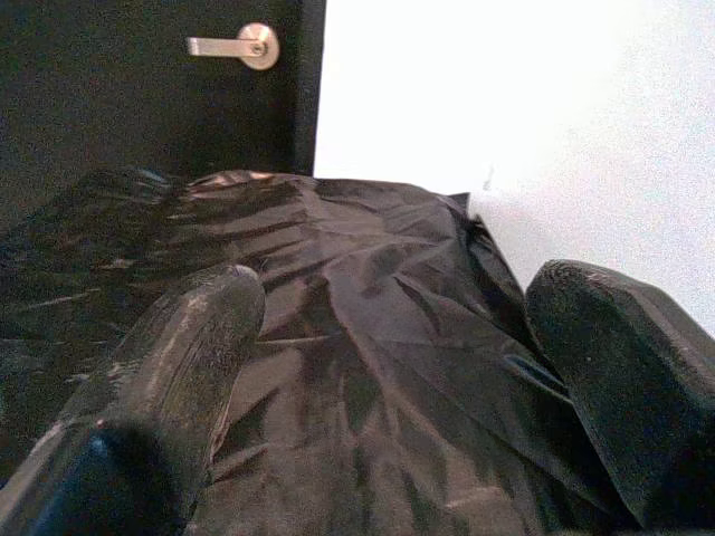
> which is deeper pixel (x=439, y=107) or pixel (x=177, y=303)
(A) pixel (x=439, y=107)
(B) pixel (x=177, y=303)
A
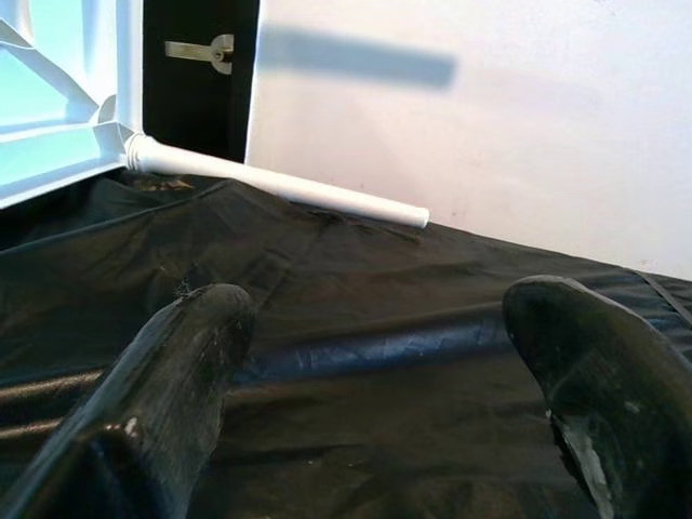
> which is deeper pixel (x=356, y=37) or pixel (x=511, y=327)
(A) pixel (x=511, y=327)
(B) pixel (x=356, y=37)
B
